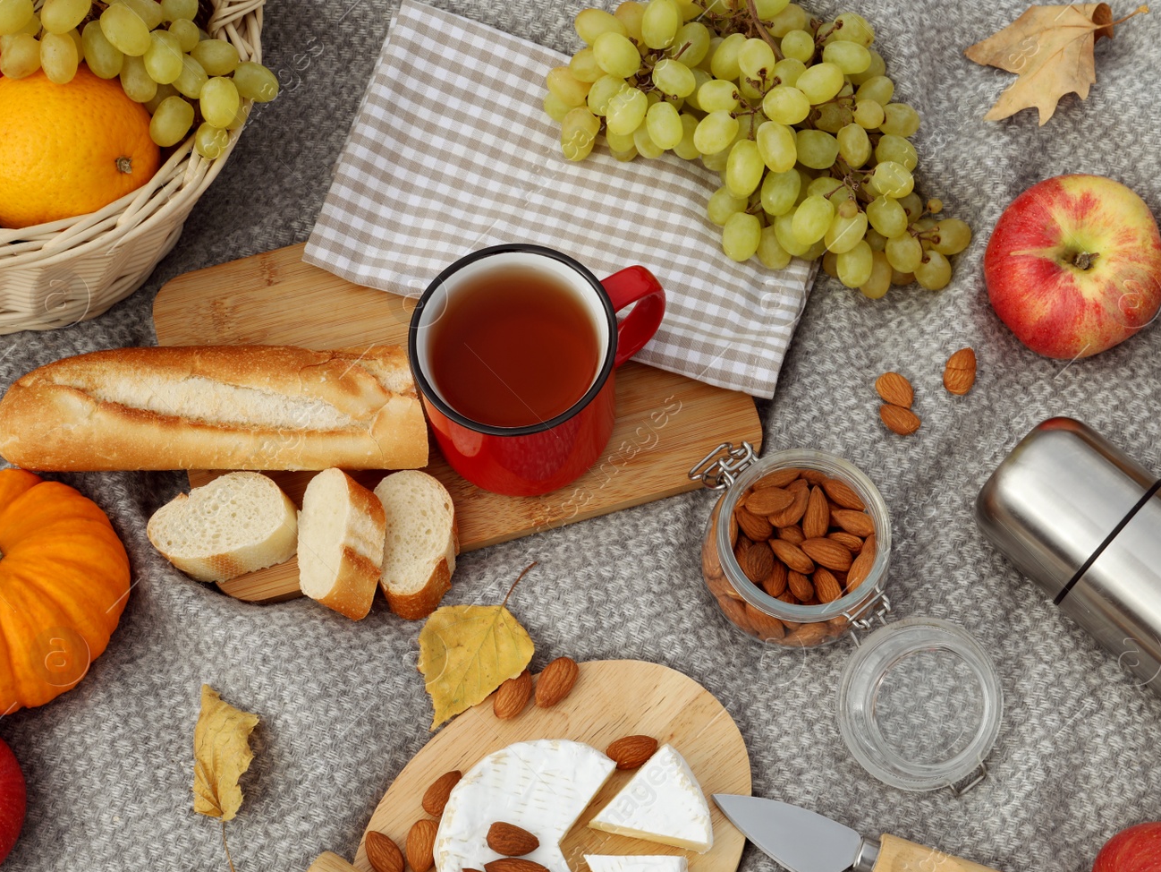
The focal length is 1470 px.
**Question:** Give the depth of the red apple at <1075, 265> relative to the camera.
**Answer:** Along the camera's viewing axis, the red apple at <1075, 265> is 633 millimeters out.

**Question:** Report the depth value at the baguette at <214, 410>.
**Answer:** The distance between the lens and the baguette at <214, 410> is 629 millimeters.

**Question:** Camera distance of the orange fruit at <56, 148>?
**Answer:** In this image, the depth of the orange fruit at <56, 148> is roughly 567 millimeters.

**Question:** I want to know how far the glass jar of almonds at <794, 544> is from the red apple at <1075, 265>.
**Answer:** In the real scene, the glass jar of almonds at <794, 544> and the red apple at <1075, 265> are separated by 172 millimeters, point to point.

